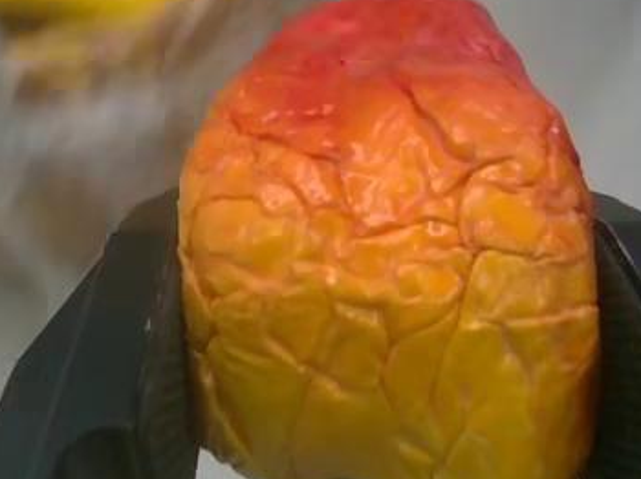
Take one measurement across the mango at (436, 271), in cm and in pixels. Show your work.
True size ≈ 4.0 cm
Opposite edges: (182, 271), (596, 271)
Apparent size = 596 − 182 = 414 px
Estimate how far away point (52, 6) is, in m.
0.241
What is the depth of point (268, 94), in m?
0.078
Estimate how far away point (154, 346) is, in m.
0.062
